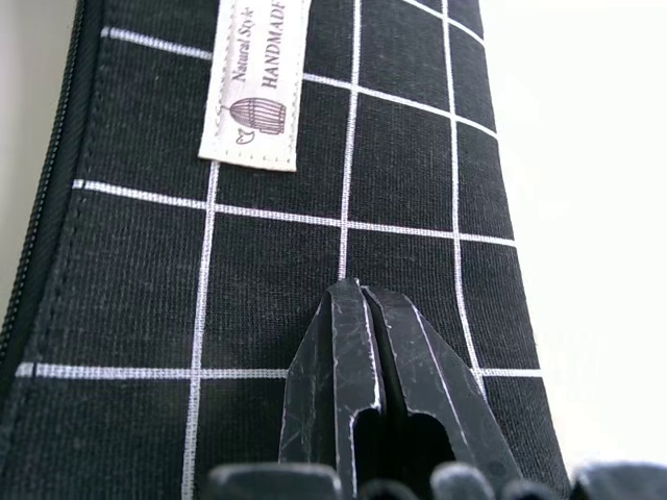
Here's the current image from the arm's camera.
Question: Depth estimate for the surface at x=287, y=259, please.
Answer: Approximately 9.9 centimeters.

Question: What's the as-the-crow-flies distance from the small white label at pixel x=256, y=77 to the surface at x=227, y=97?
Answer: Approximately 0.9 centimeters.

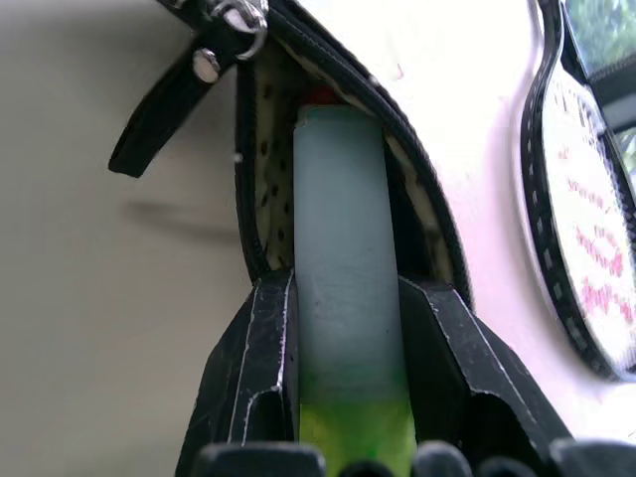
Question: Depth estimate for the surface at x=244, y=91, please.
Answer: Approximately 10.0 centimeters.

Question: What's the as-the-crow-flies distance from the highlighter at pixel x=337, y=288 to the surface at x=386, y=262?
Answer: Approximately 1.3 centimeters.

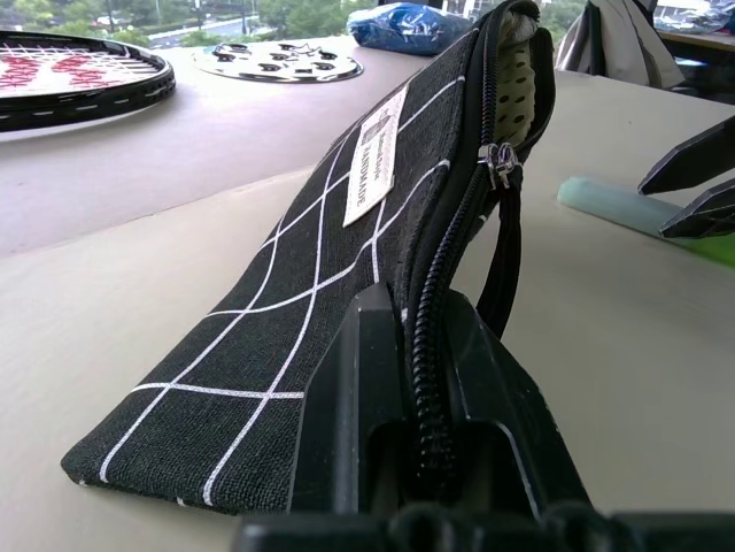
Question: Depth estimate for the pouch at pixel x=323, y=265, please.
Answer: Approximately 15.1 centimeters.

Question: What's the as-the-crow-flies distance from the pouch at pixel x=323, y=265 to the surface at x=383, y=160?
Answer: Approximately 4.0 centimeters.

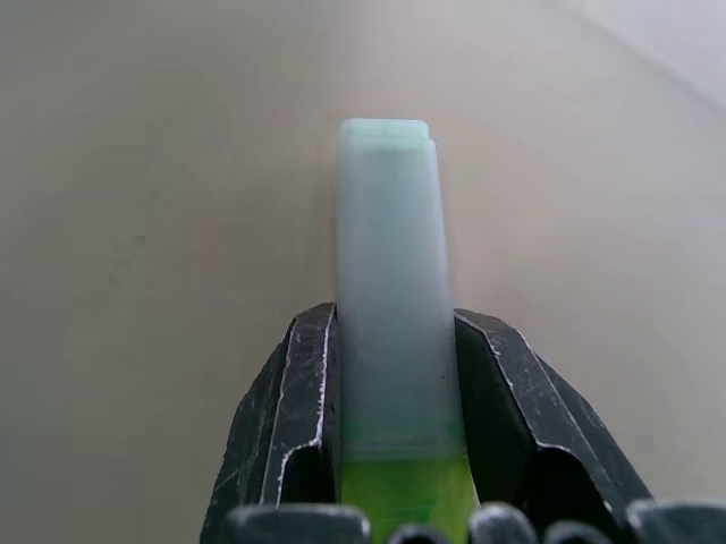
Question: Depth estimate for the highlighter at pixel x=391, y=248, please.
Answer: Approximately 9.5 centimeters.

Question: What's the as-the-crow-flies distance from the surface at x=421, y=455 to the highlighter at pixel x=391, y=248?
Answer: Approximately 4.1 centimeters.

